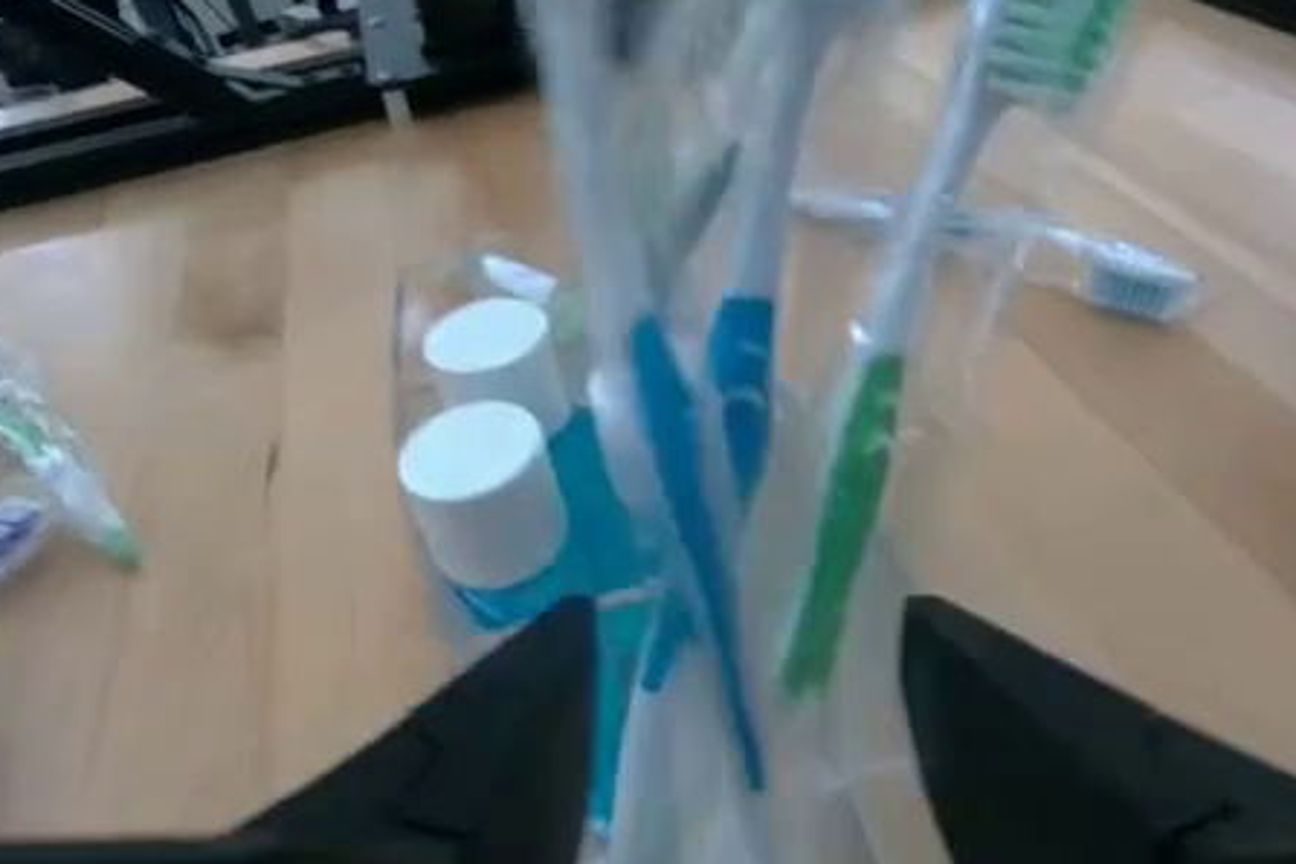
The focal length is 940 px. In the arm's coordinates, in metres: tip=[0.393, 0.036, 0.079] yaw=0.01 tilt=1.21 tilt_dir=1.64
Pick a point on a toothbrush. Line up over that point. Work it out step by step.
Toothbrush: pixel (1045, 7)
Where the gripper would land: (772, 714)
Error right in the picture ≈ 0.040 m
Error up in the picture ≈ 0.048 m
Picture right, in the arm's axes = (cos(yaw), sin(yaw)) = (cos(0.01), sin(0.01)) = (1.000, 0.010)
Picture up, in the arm's axes = (-sin(yaw), cos(yaw)) = (-0.010, 1.000)
Move = error right × picture right + error up × picture up = 0.040 × (1.000, 0.010) + 0.048 × (-0.010, 1.000) = (0.040, 0.048) m
Goal = tip + move = (0.393, 0.036) + (0.040, 0.048) = (0.433, 0.084) m
Length of the move = √(0.040² + 0.048²) = 0.062 m
Lined up to begin with (within 0.02 m)? 0.062 ≥ 0.02, so no
